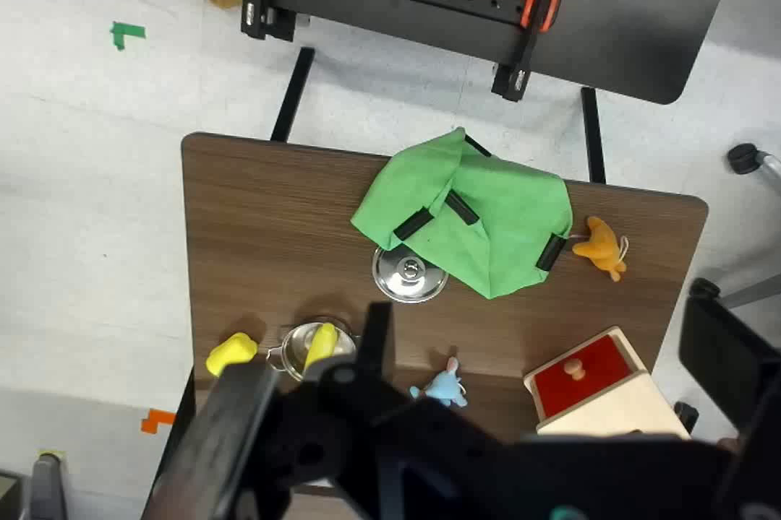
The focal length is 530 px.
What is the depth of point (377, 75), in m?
1.231
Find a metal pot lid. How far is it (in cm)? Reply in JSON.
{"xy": [410, 279], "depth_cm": 66.8}
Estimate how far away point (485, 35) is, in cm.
52.9
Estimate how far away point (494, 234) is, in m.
0.610
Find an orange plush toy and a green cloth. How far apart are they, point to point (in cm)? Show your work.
Orange plush toy: at (602, 248), depth ≈ 60.2 cm
Green cloth: at (509, 224), depth ≈ 60.7 cm
Offset in the image plane ≈ 10.8 cm
Depth offset = 60.7 - 60.2 = 0.5 cm
Distance = √(offset in the image plane² + depth offset²) = √(10.8² + 0.5²) = 10.8 cm
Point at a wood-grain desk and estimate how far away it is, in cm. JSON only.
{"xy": [277, 230], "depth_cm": 64.9}
